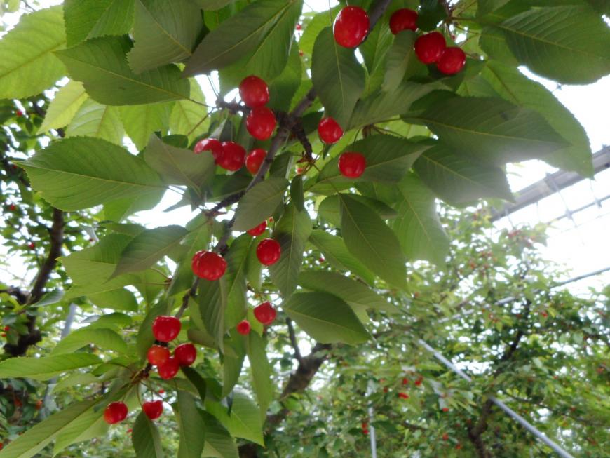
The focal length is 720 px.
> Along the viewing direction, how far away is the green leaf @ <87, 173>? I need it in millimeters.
440mm.
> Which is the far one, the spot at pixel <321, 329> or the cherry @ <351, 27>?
The spot at pixel <321, 329>.
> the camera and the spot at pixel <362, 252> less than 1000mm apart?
Yes.
